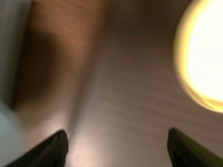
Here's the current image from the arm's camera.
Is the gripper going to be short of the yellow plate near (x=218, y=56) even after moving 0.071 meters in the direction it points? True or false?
true
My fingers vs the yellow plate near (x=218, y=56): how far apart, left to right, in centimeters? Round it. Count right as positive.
+16
